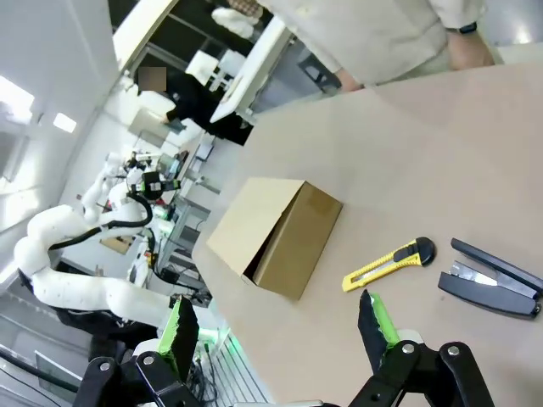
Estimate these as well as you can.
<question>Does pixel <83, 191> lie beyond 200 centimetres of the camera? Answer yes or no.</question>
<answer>yes</answer>
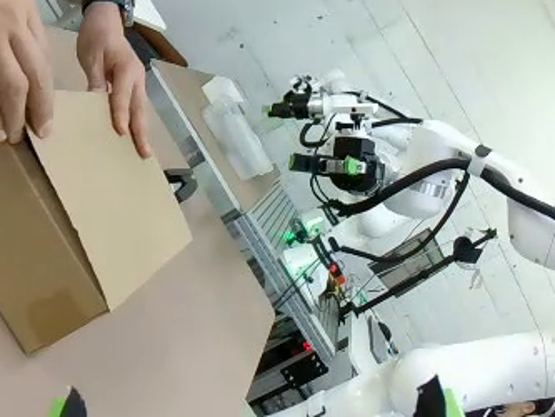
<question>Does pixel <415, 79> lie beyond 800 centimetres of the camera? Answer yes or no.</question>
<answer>no</answer>
